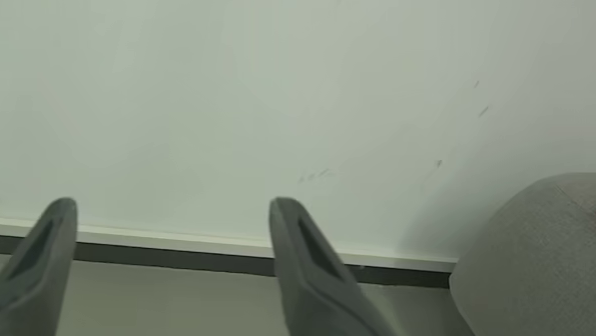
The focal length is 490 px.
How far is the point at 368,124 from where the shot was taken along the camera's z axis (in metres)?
0.760

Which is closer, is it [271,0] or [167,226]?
[271,0]

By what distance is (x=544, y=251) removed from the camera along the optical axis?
66.4 centimetres

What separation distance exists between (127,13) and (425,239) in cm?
62.1

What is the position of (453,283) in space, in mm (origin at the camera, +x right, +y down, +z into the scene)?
(224, 172, 781)

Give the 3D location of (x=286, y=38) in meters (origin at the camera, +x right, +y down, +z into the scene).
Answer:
(-0.017, -0.168, 0.658)

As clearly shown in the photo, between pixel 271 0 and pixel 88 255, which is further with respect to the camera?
pixel 88 255

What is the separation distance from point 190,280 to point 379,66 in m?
0.435

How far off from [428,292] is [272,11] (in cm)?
58.5

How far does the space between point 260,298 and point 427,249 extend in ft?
1.023

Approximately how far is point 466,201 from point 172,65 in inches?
21.15

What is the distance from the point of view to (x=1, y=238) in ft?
2.198

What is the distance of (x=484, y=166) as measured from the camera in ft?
2.812

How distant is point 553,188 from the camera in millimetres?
705

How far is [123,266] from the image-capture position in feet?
2.499

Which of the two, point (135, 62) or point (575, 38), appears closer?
point (135, 62)

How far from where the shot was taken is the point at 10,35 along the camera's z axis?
21.54 inches

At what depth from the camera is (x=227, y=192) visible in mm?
751

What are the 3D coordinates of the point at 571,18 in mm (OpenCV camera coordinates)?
(360, -200, 764)

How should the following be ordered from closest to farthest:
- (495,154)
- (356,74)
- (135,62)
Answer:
(135,62) < (356,74) < (495,154)

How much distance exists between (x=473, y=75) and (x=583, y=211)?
0.229 meters

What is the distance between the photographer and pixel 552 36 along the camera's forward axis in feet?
2.526

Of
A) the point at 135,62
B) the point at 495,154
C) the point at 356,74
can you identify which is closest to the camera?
the point at 135,62
